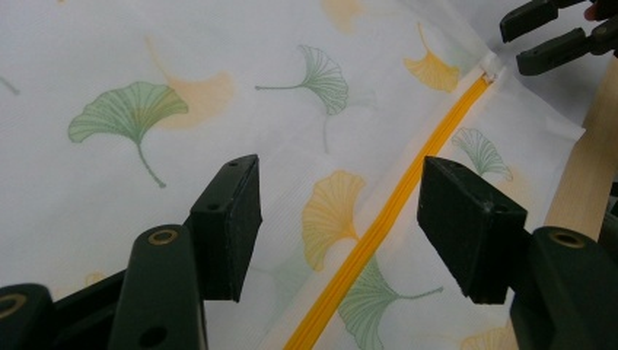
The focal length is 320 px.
please estimate depth for the zipper at <378, 231>
(in millimeters) Tell me briefly. Estimated at 183 millimetres.
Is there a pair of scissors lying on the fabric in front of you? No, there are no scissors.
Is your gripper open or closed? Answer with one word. Open
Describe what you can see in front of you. A white sheet of material printed with green and yellow ginkgo leaves is spread out, with a bright yellow-orange zipper running diagonally across it. Black gripper fingers extend in from the left and right, and part of another black gripper shows at the top right. A light wood-coloured edge is visible on the right side.
